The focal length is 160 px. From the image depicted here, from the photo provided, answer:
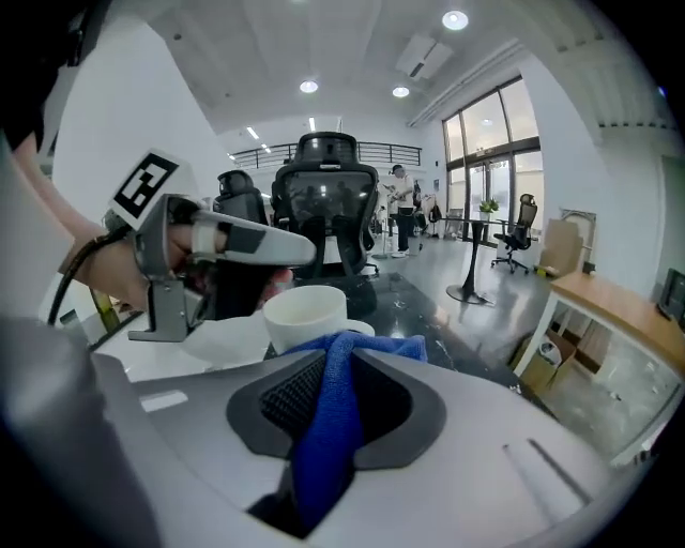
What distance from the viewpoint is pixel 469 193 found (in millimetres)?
3829

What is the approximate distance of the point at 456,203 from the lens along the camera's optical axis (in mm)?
4411

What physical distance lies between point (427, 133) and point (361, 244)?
6496mm

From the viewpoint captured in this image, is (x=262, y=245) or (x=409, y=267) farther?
(x=409, y=267)

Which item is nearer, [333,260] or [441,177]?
[333,260]

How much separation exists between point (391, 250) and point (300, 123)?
503.2 centimetres

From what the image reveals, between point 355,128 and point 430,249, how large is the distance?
456.2 centimetres

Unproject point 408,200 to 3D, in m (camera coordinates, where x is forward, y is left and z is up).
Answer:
(2.516, -1.126, 1.222)

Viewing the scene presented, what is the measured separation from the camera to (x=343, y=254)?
36.47 inches

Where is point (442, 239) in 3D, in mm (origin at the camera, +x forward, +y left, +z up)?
(4701, -3251, 1068)

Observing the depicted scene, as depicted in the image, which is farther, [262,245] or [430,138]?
[430,138]

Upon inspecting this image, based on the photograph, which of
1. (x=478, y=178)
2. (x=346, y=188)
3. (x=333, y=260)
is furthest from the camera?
(x=478, y=178)

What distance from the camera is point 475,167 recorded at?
132.42 inches

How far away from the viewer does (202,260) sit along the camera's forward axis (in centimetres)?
9.9

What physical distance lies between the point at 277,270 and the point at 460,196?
604.0 centimetres

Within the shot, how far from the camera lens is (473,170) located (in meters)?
3.468

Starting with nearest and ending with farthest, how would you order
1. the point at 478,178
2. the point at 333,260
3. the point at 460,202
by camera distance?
the point at 333,260, the point at 478,178, the point at 460,202

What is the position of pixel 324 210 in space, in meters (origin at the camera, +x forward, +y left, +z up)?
(0.828, 0.094, 0.330)

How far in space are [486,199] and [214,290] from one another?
5.550 meters

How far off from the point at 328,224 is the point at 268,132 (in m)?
5.844

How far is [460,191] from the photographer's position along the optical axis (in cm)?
412.0

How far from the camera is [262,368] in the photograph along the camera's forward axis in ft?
0.234

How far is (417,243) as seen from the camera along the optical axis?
111.81 inches
